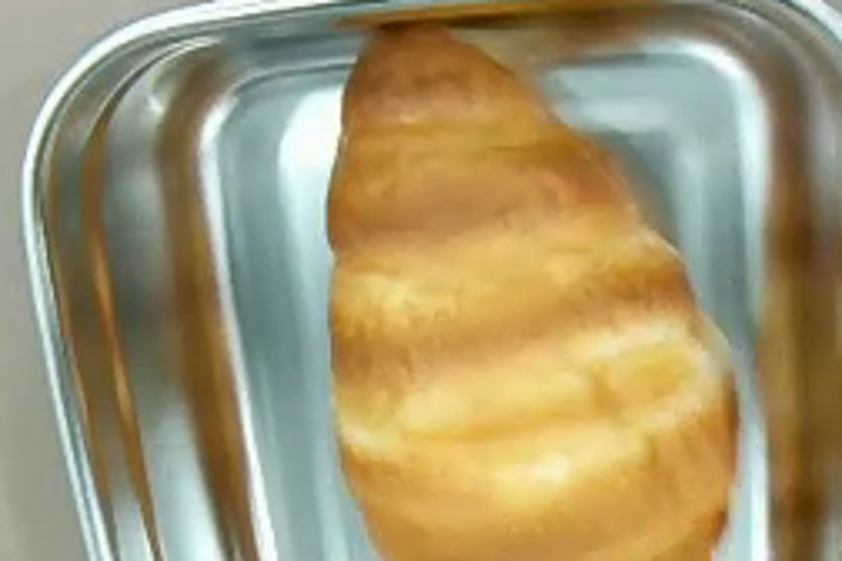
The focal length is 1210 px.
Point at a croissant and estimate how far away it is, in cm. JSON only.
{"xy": [529, 442], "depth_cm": 18.6}
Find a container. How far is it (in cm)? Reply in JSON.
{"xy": [75, 422], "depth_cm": 17.7}
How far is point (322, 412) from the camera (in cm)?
23.3
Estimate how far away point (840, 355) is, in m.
0.19
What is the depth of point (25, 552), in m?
0.25
